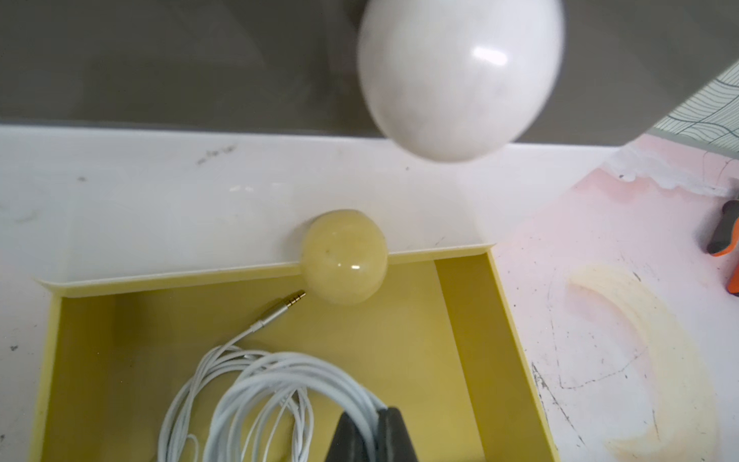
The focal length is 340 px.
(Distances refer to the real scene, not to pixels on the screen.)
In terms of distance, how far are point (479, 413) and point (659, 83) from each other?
176mm

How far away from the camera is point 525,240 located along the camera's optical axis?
0.941ft

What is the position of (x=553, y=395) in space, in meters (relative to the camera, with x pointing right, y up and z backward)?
(0.126, -0.106, -0.232)

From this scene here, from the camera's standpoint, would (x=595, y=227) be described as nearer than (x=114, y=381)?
No

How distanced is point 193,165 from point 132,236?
0.035 meters

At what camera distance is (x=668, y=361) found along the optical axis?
276mm

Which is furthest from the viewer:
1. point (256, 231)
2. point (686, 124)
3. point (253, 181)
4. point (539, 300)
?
point (686, 124)

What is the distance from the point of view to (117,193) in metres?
0.078

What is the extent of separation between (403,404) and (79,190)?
0.582 feet

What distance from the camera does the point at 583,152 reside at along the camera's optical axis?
0.109m

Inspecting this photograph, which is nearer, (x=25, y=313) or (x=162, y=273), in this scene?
(x=162, y=273)

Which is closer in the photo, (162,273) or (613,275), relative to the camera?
(162,273)

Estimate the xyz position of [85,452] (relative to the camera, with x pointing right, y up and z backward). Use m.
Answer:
(-0.110, -0.080, -0.130)

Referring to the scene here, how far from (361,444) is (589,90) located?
0.096m

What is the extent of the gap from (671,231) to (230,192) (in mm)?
440

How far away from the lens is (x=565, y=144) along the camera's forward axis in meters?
0.102

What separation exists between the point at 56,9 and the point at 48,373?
117 millimetres

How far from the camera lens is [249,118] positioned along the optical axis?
67 millimetres

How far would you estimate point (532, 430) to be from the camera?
162 mm

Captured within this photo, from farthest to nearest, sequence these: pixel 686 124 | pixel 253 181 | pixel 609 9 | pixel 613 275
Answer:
pixel 686 124 → pixel 613 275 → pixel 253 181 → pixel 609 9

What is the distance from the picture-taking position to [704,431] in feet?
0.840

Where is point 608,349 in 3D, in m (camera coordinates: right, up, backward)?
(0.185, -0.086, -0.263)

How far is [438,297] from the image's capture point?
0.750 ft
